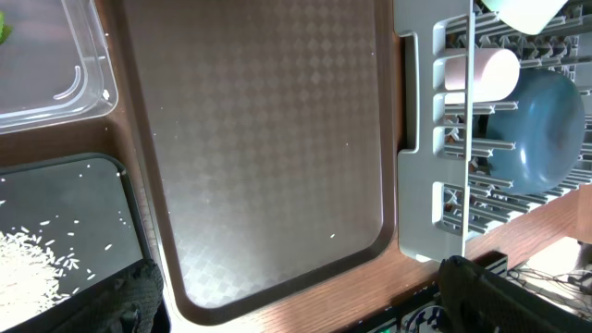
Along the viewing direction, how far away is the spot at (212,150)? -> 302 millimetres
What's the distance between the spot at (544,226) and the spot at (461,84)? -> 574 millimetres
camera-to-spot at (544,226) minus camera-to-spot at (78,112)? -> 449 millimetres
Estimate the camera's range to the spot at (293,225). -> 362 millimetres
What is the distance between the spot at (78,112) and the spot at (293,225), measured point to point? -> 240 millimetres
Find the depth of the spot at (461,84). -> 338 millimetres
Depth of the spot at (19,130) from the viewer? -> 231 millimetres
For this image, determine the depth of the spot at (496,260). -> 572 millimetres
